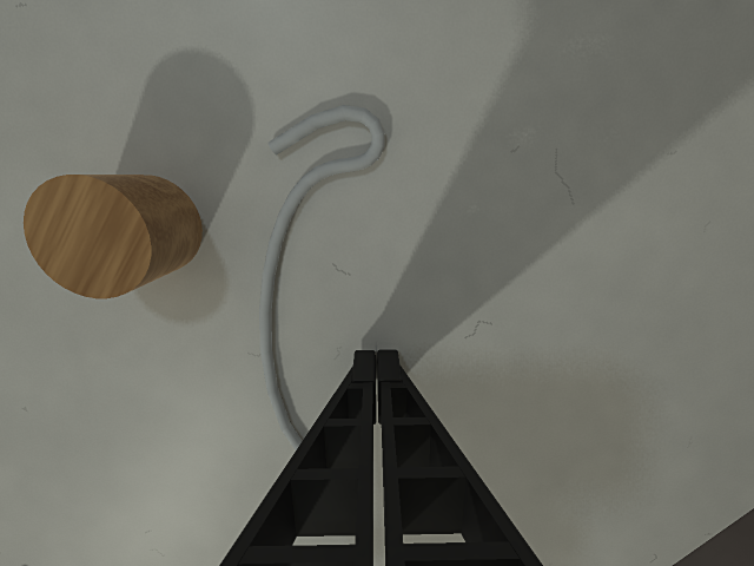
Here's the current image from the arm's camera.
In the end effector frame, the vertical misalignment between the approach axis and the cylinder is 6.2 centimetres up.
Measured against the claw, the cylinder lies left.
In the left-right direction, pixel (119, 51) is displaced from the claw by 8.5 centimetres to the left.
